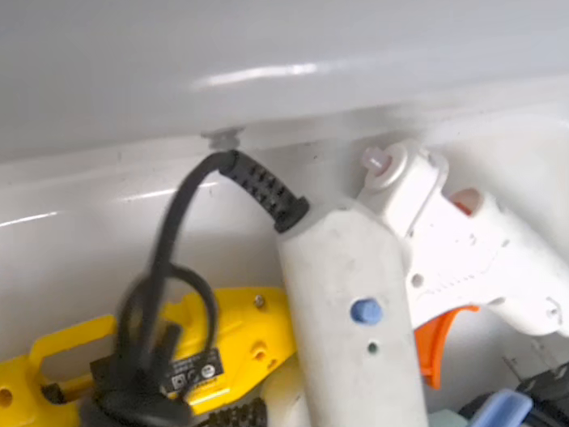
Between the point at 241,420 and the point at 31,25, which is nearer the lens?
point at 31,25
Is the point at 482,15 nearer the camera than the point at 272,356, or is it the reverse?
point at 482,15
If I'm looking through this camera, how far away is the point at 82,16 (centimeters)? Number only.
6.1
Give me the range from the camera to the point at 288,87. In centimeters, please. Number only.
7.4
Is the gap between the camera and the point at 409,386 smaller than 40 centimetres? Yes or no?
yes
What is the direct line distance between the point at 82,16 and the point at 241,420 (centimeters)? Number only.
16.1
How far is the point at 288,87 to the point at 482,15 (centimeters)? Number only.
2.7
